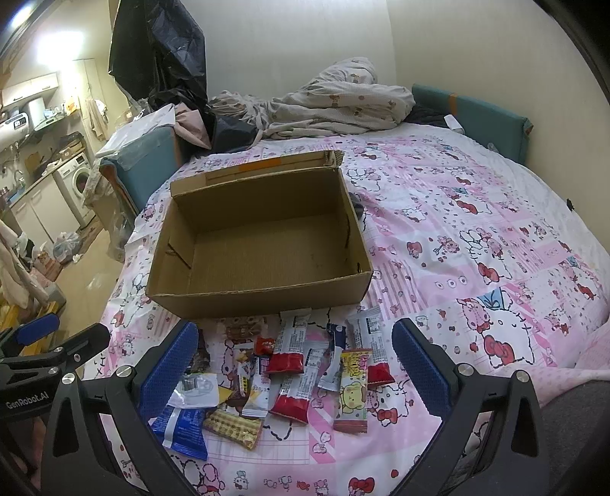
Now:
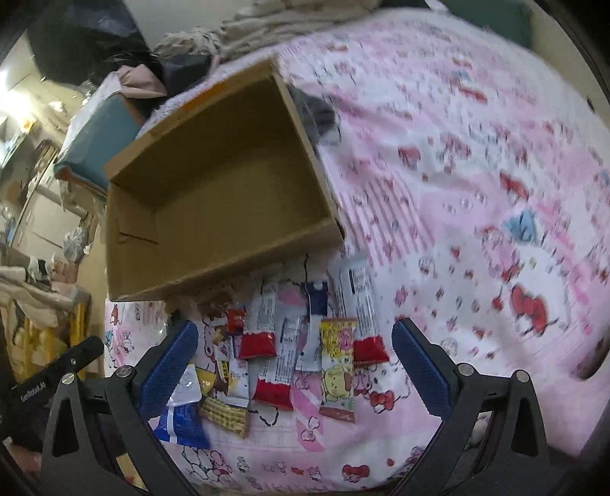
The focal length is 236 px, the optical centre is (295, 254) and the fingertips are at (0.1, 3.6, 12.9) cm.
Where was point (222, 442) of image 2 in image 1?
[221, 455]
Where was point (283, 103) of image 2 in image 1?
[339, 189]
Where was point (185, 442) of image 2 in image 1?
[181, 448]
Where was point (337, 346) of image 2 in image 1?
[357, 367]
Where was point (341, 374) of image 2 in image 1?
[359, 388]
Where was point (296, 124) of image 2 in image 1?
[345, 207]
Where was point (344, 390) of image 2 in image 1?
[361, 401]
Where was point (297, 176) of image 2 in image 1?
[330, 248]
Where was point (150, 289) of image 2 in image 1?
[191, 294]
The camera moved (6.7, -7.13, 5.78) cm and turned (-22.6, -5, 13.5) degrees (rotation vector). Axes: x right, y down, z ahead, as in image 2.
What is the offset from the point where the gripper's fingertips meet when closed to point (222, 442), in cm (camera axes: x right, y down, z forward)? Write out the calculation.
In image 1: (221, 455)
Lens distortion: significant, but it mostly cancels in the depth
Corrected for the turn = (221, 455) rotated by (22.6, 5, -13.5) degrees = (284, 335)
Parallax in y = 335 - 442 = -107 px
Pixels from centre = 335 - 254 = 81 px
Depth = (focal length * move down - pixels from centre * move ahead) / parallax = (236 * (-7.13) - 81 * 5.78) / (-107) = (-1682.68 - 468.18) / (-107) = -2150.86 / (-107) = 20.1 cm
Right of the camera ~ -8.7 cm
Down from the camera ~ 22.2 cm
Offset = (right, down, depth) - fingertips = (-8.7, 22.2, 20.1) - (0.1, 3.6, 12.9) = (-8.8, 18.6, 7.2) cm
Between the fingers? no
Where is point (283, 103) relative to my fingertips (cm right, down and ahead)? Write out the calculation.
In image 1: (339, 189)
Lens distortion: significant, but it mostly cancels in the depth
Corrected for the turn = (339, 189) rotated by (22.6, 5, -13.5) degrees = (340, 53)
Parallax in x = 340 - 283 = 57 px
Pixels from centre = 340 - 295 = 45 px
Depth = (focal length * move right - pixels from centre * move ahead) / parallax = (236 * 6.7 - 45 * 5.78) / 57 = (1581.2 - 260.1) / 57 = 1321.1 / 57 = 23.2 cm
Right of the camera ~ -1.4 cm
Down from the camera ~ -17.4 cm
Offset = (right, down, depth) - fingertips = (-1.4, -17.4, 23.2) - (0.1, 3.6, 12.9) = (-1.5, -21.0, 10.3) cm
Between the fingers? no
